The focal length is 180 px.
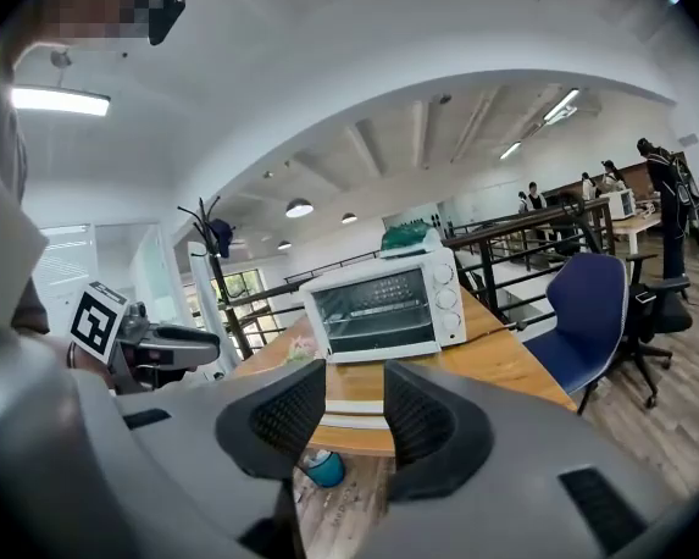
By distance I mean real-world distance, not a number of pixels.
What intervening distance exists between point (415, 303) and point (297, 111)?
5.482ft

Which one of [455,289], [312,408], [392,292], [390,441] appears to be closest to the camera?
[312,408]

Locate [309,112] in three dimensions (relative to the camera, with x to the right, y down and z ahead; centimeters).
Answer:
(-32.3, -129.7, 112.3)

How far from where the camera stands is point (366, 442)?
0.875 ft

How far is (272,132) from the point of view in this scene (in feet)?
4.10

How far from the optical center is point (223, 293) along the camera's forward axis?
1079 mm

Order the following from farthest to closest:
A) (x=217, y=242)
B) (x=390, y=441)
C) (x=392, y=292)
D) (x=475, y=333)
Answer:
(x=217, y=242)
(x=392, y=292)
(x=475, y=333)
(x=390, y=441)

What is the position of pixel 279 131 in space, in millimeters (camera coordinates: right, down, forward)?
(-587, -1227, 1229)

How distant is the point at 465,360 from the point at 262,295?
67.25 inches

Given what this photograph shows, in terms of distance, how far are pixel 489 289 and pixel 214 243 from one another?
72.97 inches

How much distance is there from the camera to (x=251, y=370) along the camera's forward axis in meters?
0.63

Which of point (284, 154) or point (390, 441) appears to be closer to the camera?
point (390, 441)

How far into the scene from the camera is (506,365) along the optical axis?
0.31m

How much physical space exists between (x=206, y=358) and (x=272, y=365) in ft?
1.70

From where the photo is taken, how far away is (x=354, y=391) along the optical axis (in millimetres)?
414

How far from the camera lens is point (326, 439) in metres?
0.29

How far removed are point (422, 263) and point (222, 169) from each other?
2.13 meters

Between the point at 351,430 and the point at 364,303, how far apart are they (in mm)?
470

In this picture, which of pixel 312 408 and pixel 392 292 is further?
pixel 392 292

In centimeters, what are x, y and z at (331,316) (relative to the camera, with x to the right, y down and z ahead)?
(-6.0, 12.3, 60.1)

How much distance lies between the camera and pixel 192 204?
1.76 metres

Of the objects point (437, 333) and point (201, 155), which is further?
point (201, 155)

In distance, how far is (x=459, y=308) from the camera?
0.41 m
